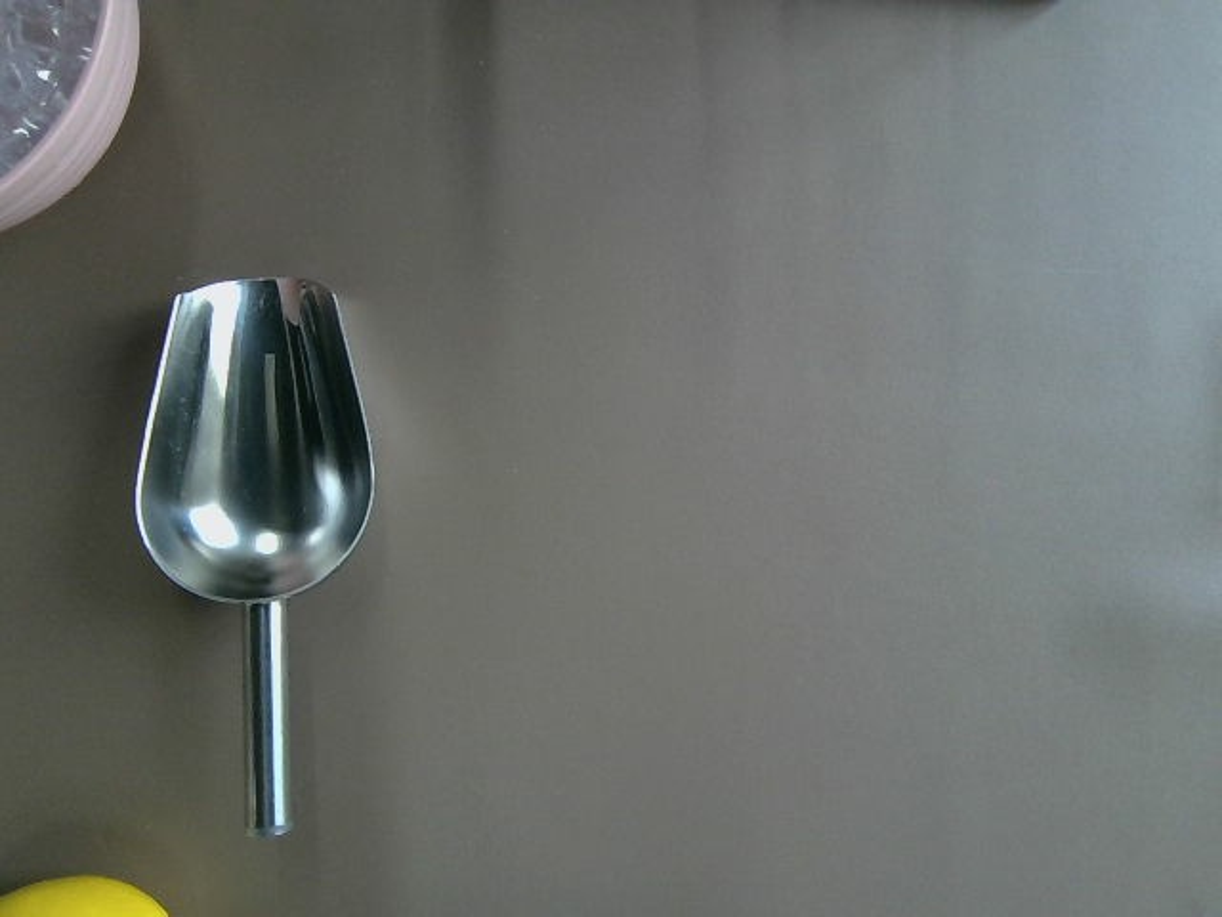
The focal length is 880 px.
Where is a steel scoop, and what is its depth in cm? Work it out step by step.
Position in the image: (256, 463)
Opposite edges: (141, 534), (337, 567)
Size in the image = √((337 − 141)² + (567 − 534)²) = 199 px
Physical size ≈ 8.1 cm
Distance = focal length × physical size / size in the image = 880 × 8.1 / 199 = 35.8 cm
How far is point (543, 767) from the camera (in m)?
0.428
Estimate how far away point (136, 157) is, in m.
0.405
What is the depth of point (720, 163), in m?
0.432
